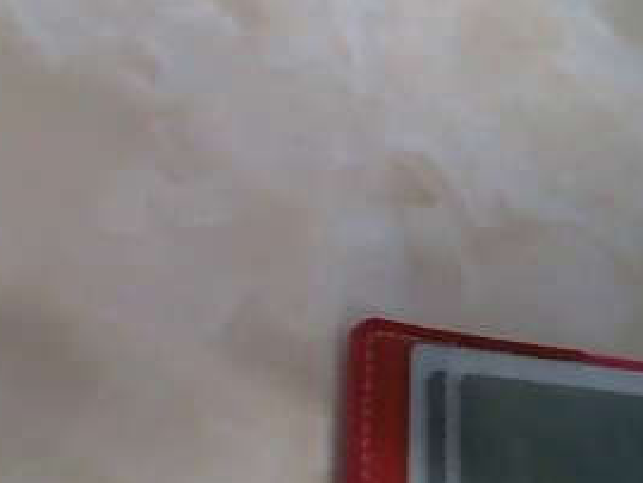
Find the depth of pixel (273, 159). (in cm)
21cm or so.
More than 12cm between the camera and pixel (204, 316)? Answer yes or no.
Yes.
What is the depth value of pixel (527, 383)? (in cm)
Maybe 22cm.
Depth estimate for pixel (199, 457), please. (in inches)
Close to 7in.
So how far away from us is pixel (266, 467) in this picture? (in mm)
Depth: 190mm.
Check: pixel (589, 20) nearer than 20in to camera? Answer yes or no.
Yes.
